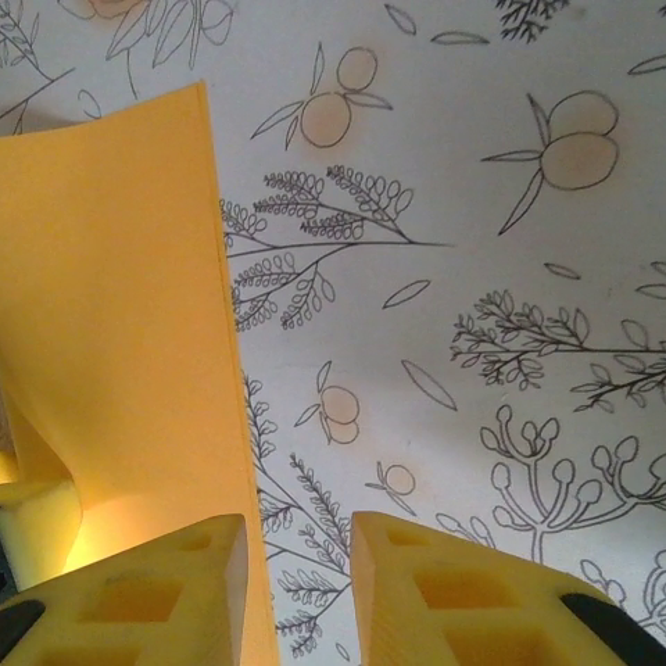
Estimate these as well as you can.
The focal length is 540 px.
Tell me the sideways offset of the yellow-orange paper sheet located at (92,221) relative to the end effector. 5.7 centimetres to the left
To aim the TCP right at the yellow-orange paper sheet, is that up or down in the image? up
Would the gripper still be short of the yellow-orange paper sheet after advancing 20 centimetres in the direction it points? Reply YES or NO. NO
